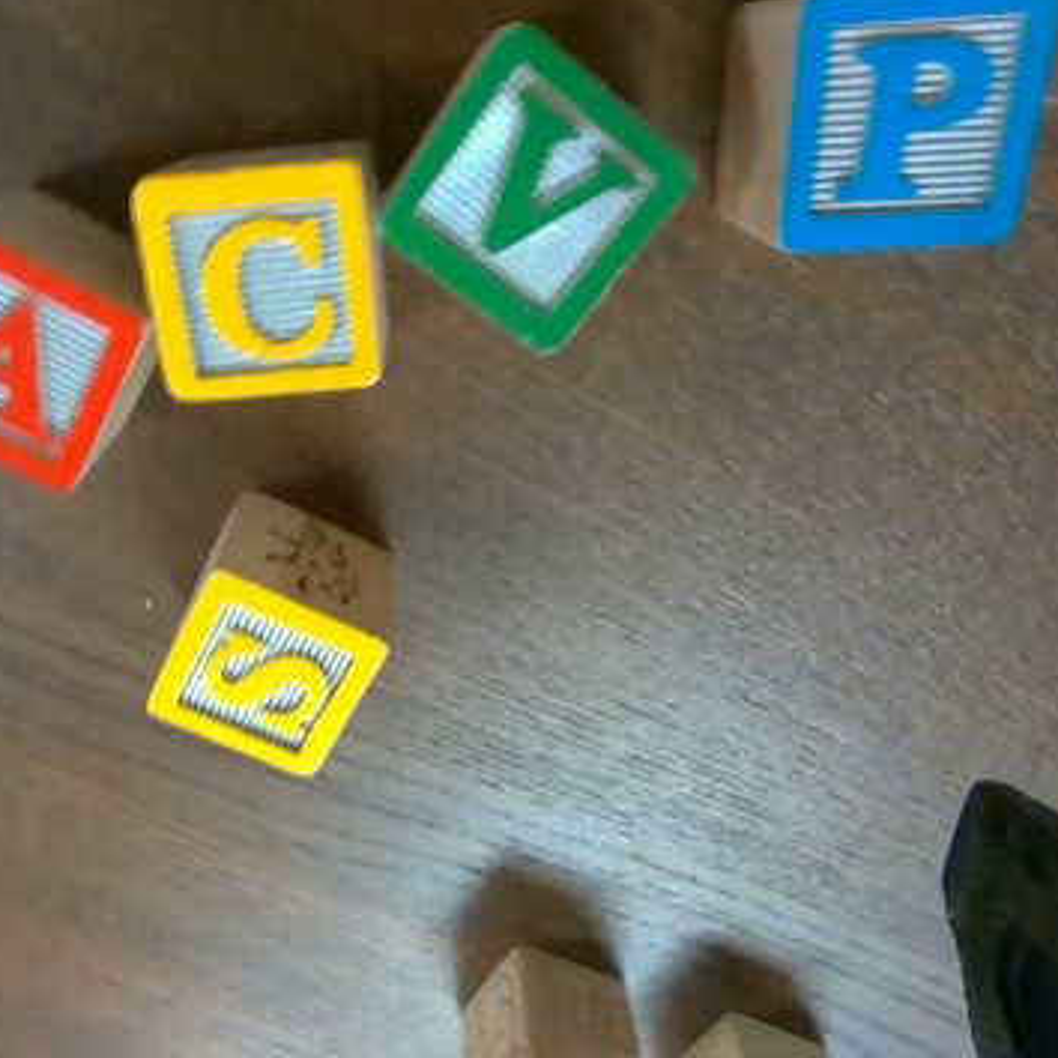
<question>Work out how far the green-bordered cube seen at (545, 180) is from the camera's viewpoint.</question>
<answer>4.8 inches</answer>
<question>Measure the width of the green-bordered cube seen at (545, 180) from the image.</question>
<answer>1.2 inches</answer>
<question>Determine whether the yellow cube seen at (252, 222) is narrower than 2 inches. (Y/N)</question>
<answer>Y</answer>
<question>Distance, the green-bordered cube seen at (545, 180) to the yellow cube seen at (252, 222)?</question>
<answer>1.5 inches</answer>
